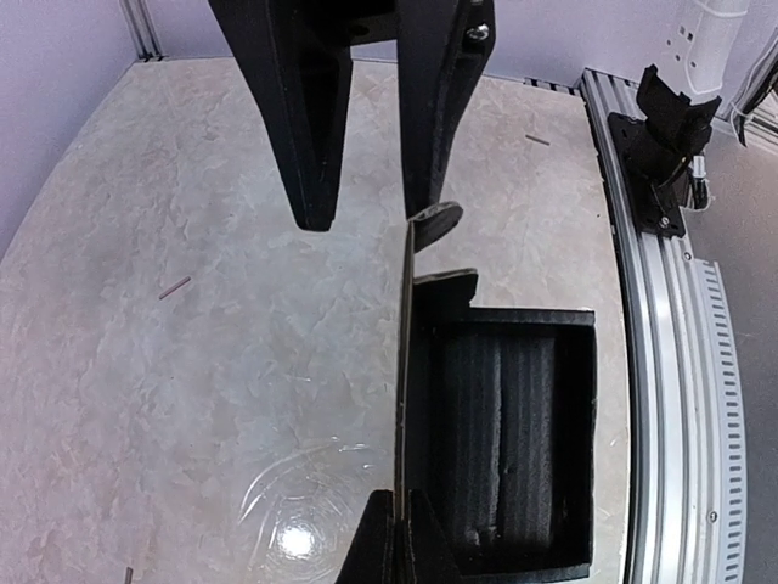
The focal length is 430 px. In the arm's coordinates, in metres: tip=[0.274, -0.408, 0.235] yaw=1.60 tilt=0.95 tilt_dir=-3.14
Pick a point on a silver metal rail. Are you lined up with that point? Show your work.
Silver metal rail: at (687, 522)
Going straight down, the gripper lands at: (387, 507)
Gap right in the image: about 0.265 m
Gap up in the image: about -0.052 m
Image right, in the arm's axes = (cos(yaw), sin(yaw)) = (cos(1.60), sin(1.60)) = (-0.029, 1.000)
Image up, in the arm's axes = (-sin(yaw), cos(yaw)) = (-1.000, -0.029)
Move = gap right * image right + gap up * image up = 0.265 * (-0.029, 1.000) + (-0.052) * (-1.000, -0.029) = (0.044, 0.267) m
New position = tip + move = (0.274, -0.408) + (0.044, 0.267) = (0.318, -0.141) m
Distance to move = sqrt(0.044^2 + 0.267^2) = 0.271 m
Lined up (within 0.02 m)? 0.271 >= 0.02, so no
